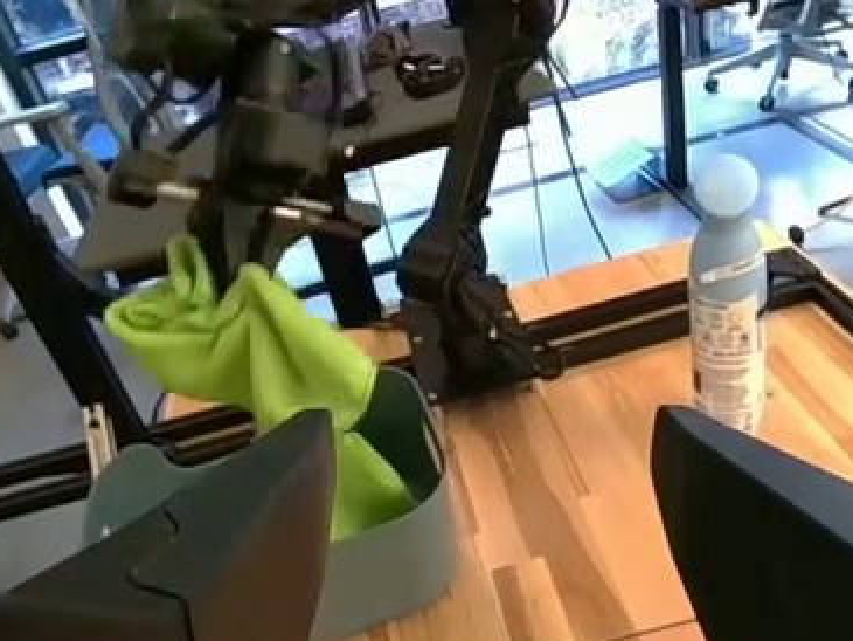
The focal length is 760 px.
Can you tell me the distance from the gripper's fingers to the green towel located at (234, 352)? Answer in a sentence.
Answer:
Distance from the claw tips to the green towel located at (234, 352) is estimated at 0.39 meters.
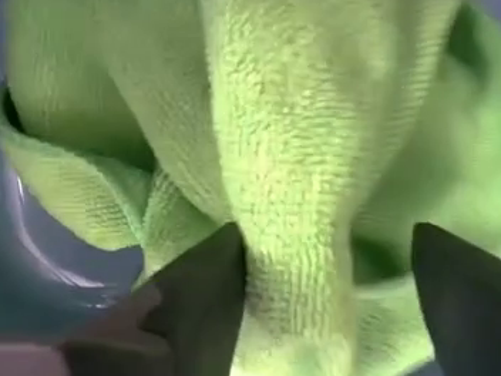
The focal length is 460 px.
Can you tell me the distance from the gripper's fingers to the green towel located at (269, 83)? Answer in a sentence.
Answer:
Distance from the claw tips to the green towel located at (269, 83) is estimated at 0.04 meters.
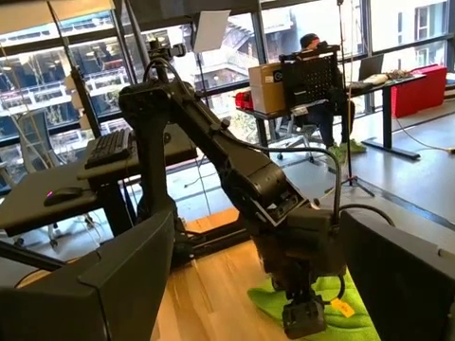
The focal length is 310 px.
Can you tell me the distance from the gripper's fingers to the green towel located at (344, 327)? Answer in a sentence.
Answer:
Distance from the claw tips to the green towel located at (344, 327) is estimated at 0.43 meters.
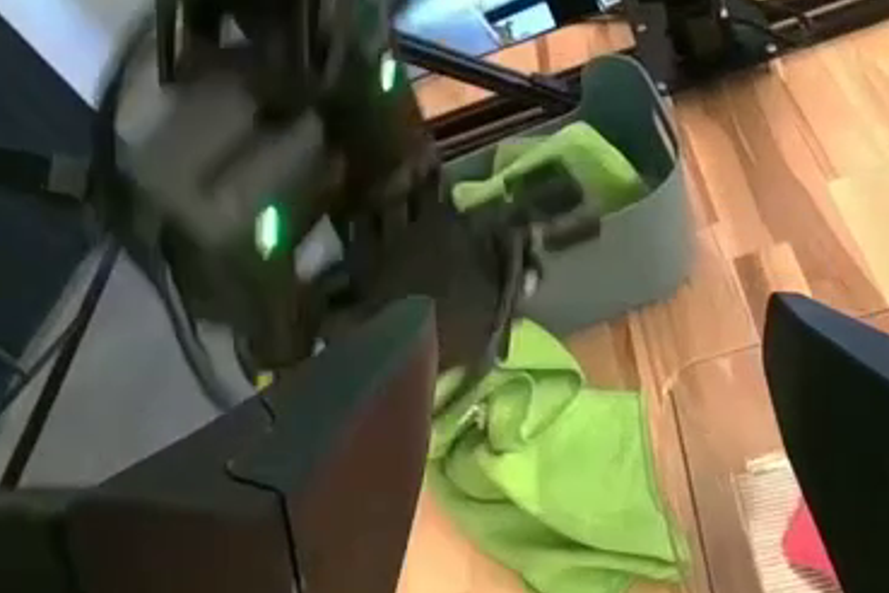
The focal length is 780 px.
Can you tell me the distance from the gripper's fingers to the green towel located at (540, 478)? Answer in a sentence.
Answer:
Distance from the claw tips to the green towel located at (540, 478) is estimated at 0.41 meters.
